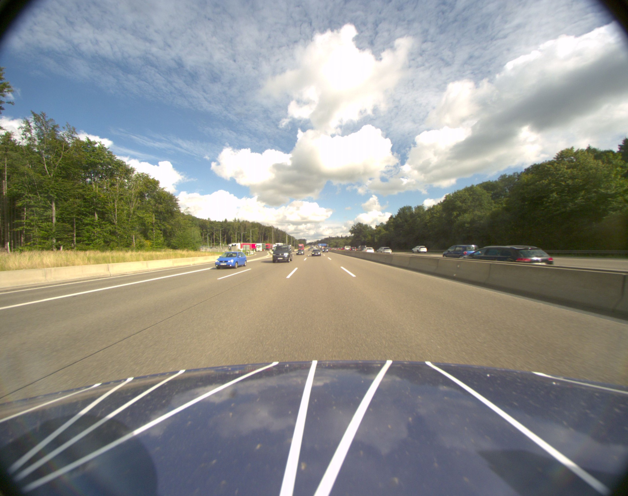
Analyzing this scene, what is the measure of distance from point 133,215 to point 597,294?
7254cm

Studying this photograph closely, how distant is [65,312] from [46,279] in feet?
28.5

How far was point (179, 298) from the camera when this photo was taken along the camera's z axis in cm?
782

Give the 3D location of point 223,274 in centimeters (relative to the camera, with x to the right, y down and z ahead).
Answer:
(-623, 164, 1496)

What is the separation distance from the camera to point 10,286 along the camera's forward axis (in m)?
10.2

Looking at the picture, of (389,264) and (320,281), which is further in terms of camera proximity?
(389,264)

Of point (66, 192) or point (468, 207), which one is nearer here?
point (66, 192)

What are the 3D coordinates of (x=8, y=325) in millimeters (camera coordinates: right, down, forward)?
(-7385, 1815, 5309)

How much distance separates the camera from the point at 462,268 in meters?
9.66

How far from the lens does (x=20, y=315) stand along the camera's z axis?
610 centimetres

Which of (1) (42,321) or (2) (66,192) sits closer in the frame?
(1) (42,321)

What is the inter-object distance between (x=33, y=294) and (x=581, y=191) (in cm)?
5892

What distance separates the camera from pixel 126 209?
182ft

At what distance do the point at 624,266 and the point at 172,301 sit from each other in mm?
26459

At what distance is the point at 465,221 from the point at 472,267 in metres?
49.2

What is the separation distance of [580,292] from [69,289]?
1875 centimetres

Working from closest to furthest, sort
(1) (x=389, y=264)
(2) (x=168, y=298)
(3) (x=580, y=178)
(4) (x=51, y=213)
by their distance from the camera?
(2) (x=168, y=298), (1) (x=389, y=264), (3) (x=580, y=178), (4) (x=51, y=213)

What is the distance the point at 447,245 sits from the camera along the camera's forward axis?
5879cm

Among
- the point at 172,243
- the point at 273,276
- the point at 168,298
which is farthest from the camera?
the point at 172,243

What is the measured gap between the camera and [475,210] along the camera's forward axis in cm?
5273

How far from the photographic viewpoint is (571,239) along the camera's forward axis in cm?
3007

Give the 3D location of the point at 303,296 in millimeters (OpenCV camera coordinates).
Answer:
(-409, 1587, 7607)

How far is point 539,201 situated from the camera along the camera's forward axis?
108 ft
